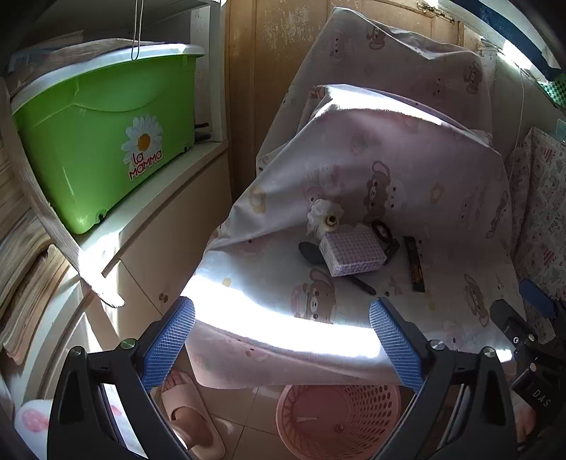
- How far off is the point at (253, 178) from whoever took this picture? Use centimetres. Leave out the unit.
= 82.8
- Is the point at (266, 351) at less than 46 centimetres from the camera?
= yes
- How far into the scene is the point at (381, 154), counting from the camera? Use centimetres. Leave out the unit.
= 25.5
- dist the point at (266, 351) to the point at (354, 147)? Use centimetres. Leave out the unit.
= 26.3
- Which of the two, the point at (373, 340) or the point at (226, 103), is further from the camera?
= point at (226, 103)
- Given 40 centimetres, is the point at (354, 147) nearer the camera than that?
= yes
